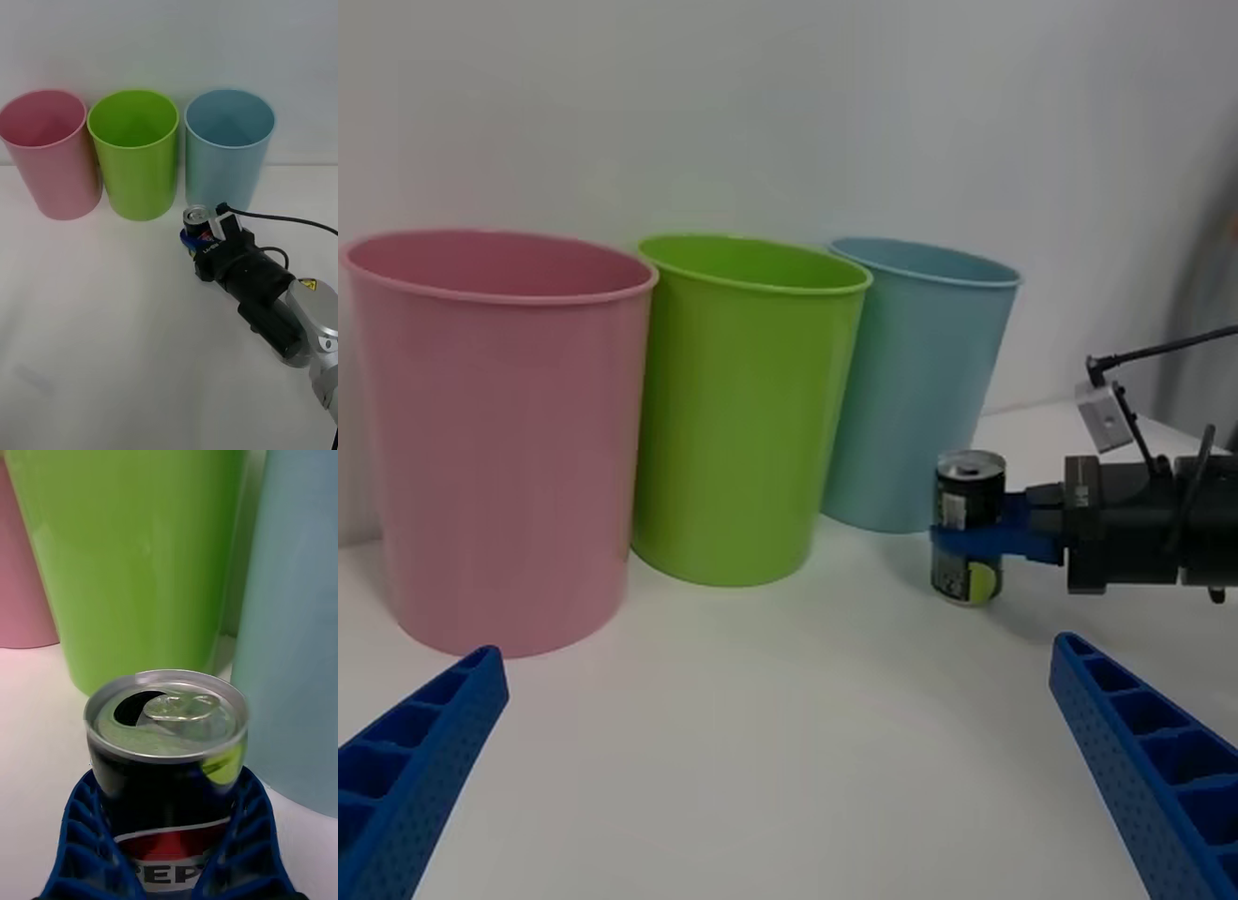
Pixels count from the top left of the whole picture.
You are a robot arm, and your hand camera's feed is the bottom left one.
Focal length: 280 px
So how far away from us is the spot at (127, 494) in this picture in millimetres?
about 133 mm
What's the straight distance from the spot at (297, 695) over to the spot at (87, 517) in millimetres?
about 140 mm
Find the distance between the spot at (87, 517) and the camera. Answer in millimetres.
about 142 mm
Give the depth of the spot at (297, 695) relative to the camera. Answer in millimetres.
about 133 mm
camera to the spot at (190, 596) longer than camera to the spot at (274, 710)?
yes
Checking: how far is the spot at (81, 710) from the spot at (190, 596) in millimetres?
about 132 mm
